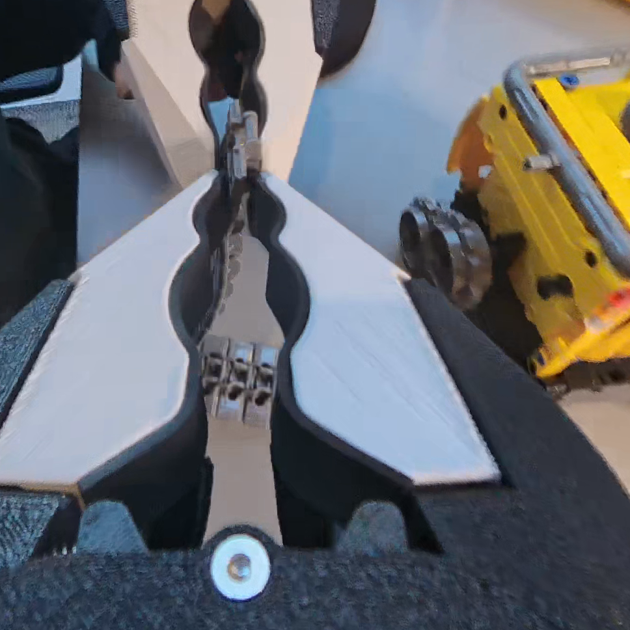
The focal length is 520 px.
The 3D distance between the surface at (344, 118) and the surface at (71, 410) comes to 28.4cm.
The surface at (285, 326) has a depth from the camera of 11.3cm.
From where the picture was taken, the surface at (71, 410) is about 7.0cm away.
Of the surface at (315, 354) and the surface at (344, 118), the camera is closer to the surface at (315, 354).
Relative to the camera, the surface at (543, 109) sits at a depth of 18.3cm.
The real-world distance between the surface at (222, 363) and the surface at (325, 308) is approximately 11.6cm.
